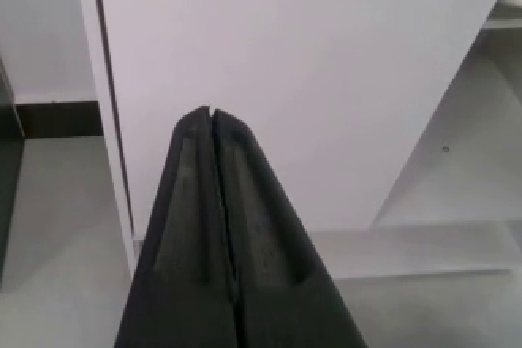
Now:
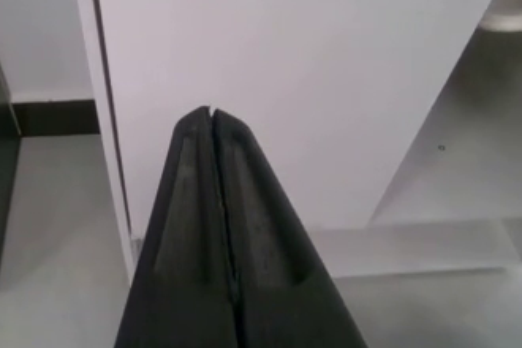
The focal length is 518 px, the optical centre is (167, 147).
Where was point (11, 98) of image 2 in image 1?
[15, 100]
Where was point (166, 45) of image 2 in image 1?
[170, 47]
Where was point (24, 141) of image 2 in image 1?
[27, 143]
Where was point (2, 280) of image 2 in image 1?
[5, 282]
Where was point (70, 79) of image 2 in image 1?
[74, 81]
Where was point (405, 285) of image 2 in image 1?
[409, 287]
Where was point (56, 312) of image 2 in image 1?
[59, 313]
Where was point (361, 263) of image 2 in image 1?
[366, 265]
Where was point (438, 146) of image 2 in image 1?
[443, 147]
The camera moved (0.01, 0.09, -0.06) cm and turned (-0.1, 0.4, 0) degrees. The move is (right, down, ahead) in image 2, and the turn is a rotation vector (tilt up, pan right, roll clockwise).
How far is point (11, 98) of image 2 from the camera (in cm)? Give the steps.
In image 1: (15, 100)
Lens distortion: small
Without the rotation = (15, 100) rotated by (0.1, -0.4, 0) degrees = (11, 99)
Disparity in y = 99 - 98 = 1 px, too small to triangulate
Depth by eye ≈ 64.2 cm
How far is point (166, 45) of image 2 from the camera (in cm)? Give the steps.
In image 1: (170, 47)
Lens distortion: small
Without the rotation = (170, 47) rotated by (0.1, -0.4, 0) degrees = (166, 46)
Disparity in y = 46 - 45 = 1 px, too small to triangulate
Depth by eye ≈ 29.0 cm
